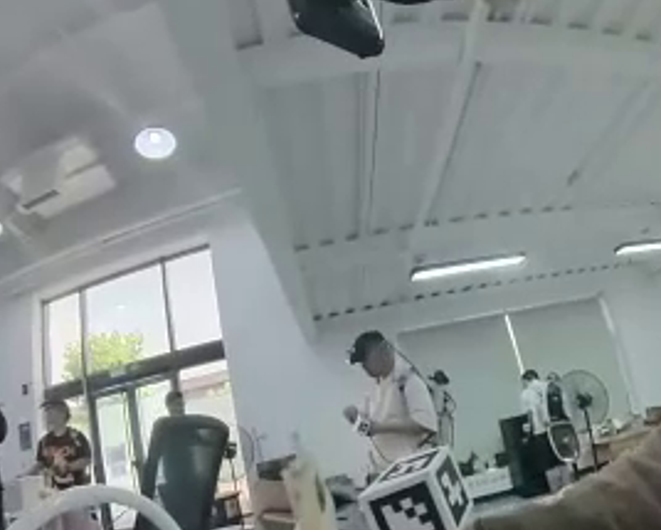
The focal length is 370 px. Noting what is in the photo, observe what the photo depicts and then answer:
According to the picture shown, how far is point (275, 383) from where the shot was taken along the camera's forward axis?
147.27 inches

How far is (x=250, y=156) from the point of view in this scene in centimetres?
190.1

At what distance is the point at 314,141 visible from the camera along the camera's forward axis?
2291 millimetres

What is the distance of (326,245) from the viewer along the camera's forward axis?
321.5cm

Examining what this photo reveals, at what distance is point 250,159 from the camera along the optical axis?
192.0cm
